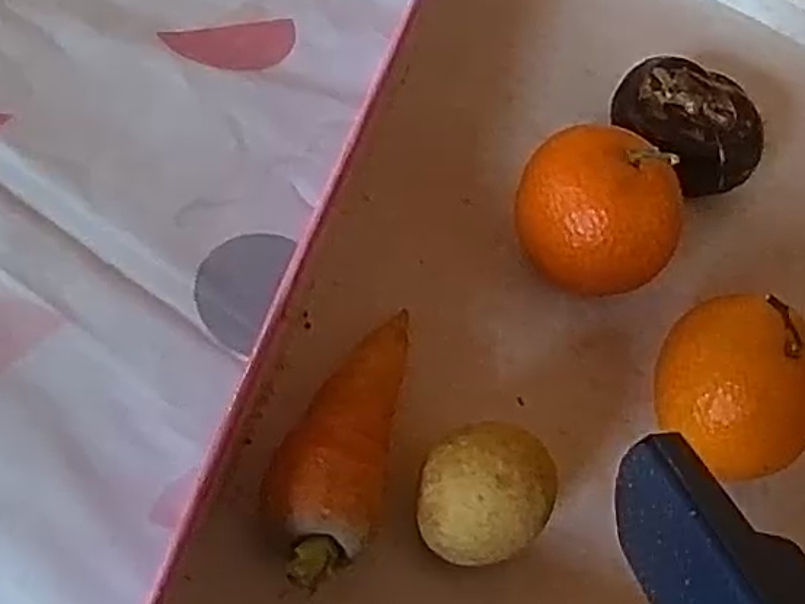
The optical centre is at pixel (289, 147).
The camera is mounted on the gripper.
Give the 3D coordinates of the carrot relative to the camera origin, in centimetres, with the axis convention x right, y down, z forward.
[1.0, 4.5, 15.3]
